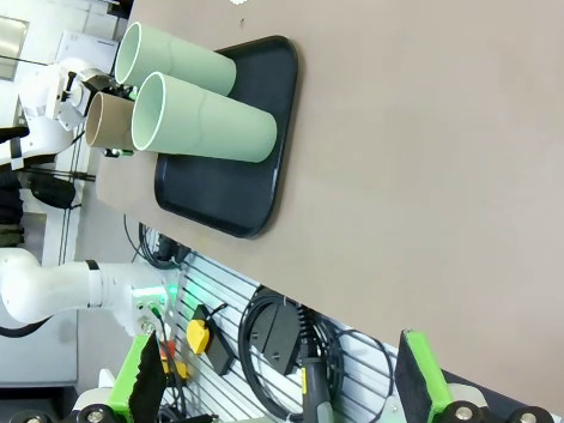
Prompt: Find the depth of pixel (220,391).
Response: 32.5 inches

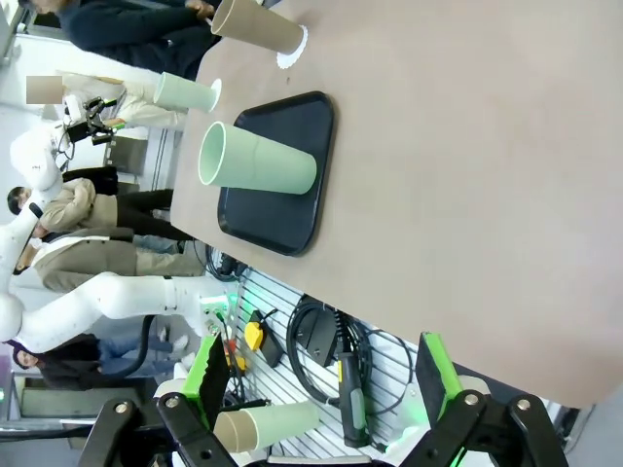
Prompt: Find the depth of pixel (599,141).
Response: 9.1 inches

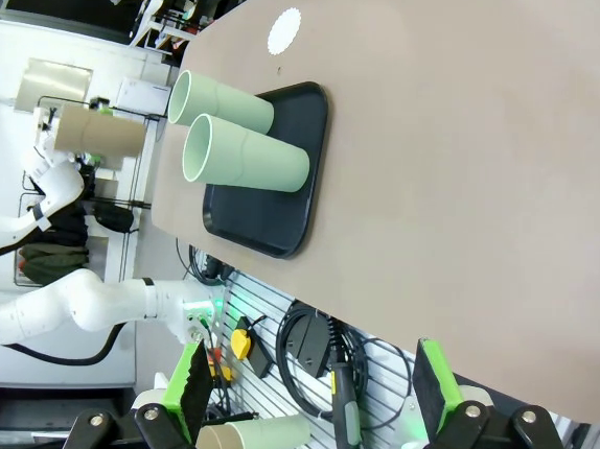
Prompt: Find the depth of pixel (537,152).
Response: 11.4 inches

